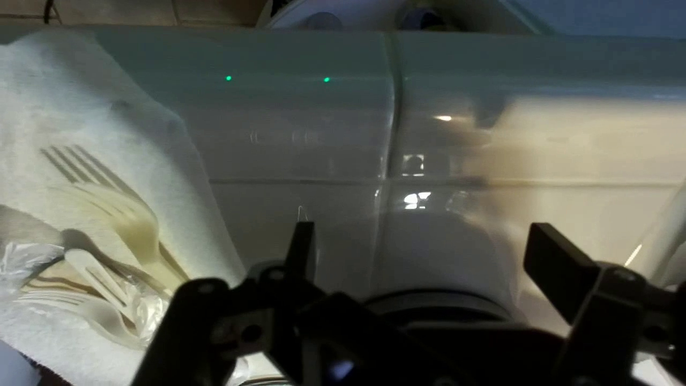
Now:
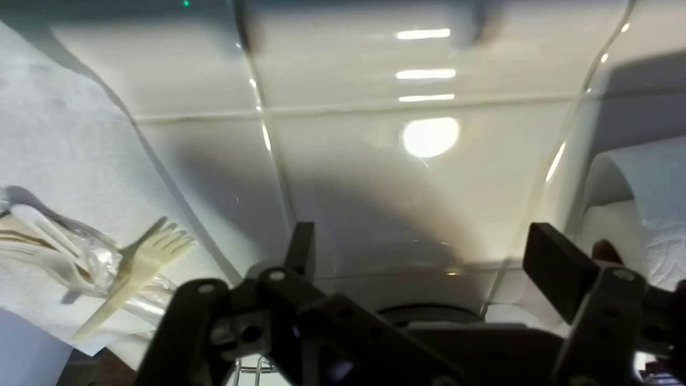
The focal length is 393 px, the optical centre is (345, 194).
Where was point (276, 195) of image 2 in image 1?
[364, 259]
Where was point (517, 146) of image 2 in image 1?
[615, 224]
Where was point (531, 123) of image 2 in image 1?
[635, 204]
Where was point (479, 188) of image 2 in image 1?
hidden
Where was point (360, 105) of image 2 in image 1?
[477, 179]
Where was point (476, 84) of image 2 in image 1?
[594, 166]
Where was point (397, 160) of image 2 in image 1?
[496, 231]
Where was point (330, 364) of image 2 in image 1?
on the gripper
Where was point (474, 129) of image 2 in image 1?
[579, 207]
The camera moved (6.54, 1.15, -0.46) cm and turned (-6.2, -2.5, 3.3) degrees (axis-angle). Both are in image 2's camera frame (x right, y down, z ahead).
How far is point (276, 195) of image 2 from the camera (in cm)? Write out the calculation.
In image 1: (364, 259)
Lens distortion: small
Without the rotation = (364, 259) rotated by (6.2, 2.5, -3.3) degrees = (383, 214)
Shift in x = 383 - 276 = 107 px
Pixels from centre = 383 - 345 = 38 px
Depth = (focal length × move right - pixels from centre × move ahead) / shift = (393 × 6.54 - 38 × (-0.46)) / 107 = (2570.22 - (-17.48)) / 107 = 2587.7 / 107 = 24.2 cm
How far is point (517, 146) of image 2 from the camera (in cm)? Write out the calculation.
In image 1: (615, 224)
Lens distortion: small
Without the rotation = (615, 224) rotated by (6.2, 2.5, -3.3) degrees = (641, 165)
Shift in x = 641 - 517 = 124 px
Pixels from centre = 641 - 345 = 296 px
Depth = (focal length × move right - pixels from centre × move ahead) / shift = (393 × 6.54 - 296 × (-0.46)) / 124 = (2570.22 - (-136.16)) / 124 = 2706.38 / 124 = 21.8 cm
